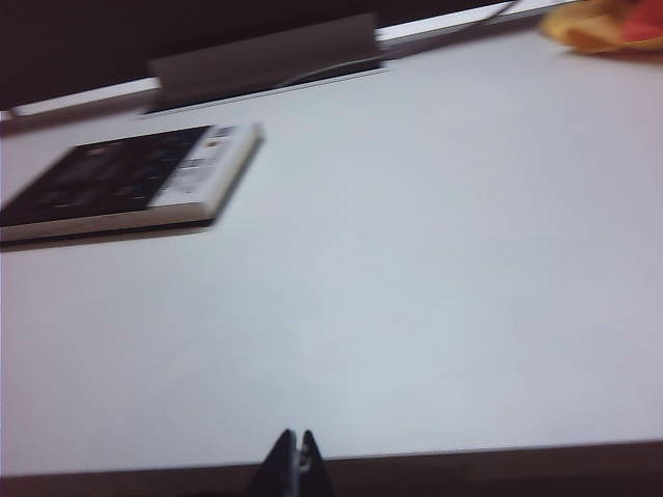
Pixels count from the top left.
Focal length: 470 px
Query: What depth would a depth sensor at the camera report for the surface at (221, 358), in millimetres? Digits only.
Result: 282
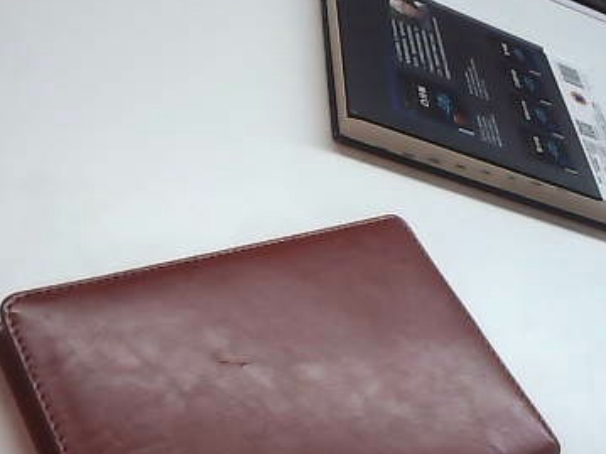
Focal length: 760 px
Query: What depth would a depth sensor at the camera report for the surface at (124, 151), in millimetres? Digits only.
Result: 387
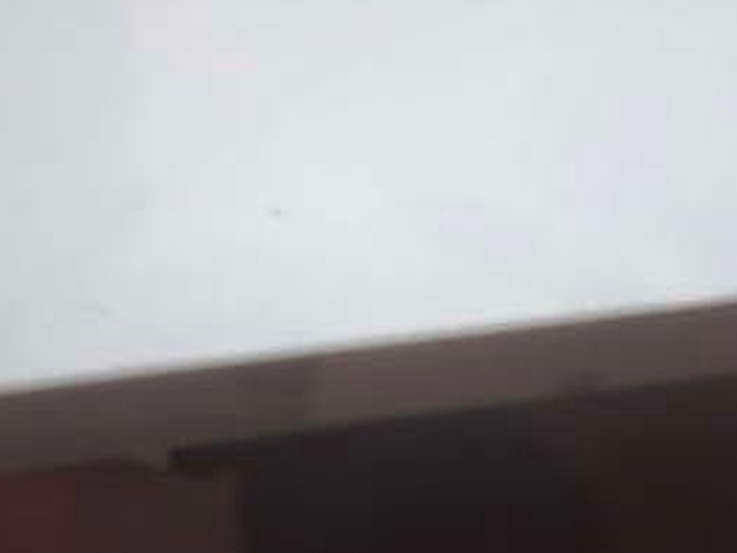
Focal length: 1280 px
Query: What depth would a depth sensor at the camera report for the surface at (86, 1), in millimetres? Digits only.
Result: 219
